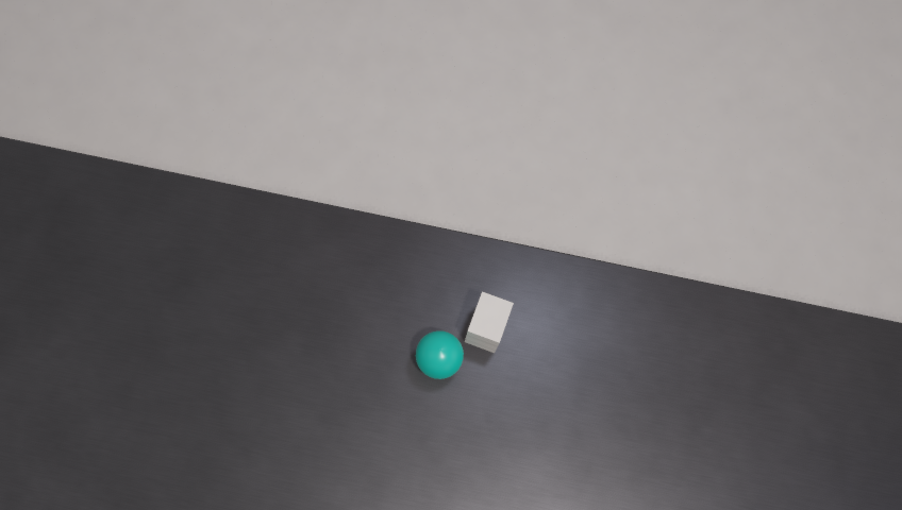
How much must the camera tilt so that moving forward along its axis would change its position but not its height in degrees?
70
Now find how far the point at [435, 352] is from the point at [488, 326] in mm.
52
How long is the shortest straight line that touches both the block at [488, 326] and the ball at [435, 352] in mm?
8
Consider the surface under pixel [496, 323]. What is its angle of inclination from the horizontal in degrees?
0
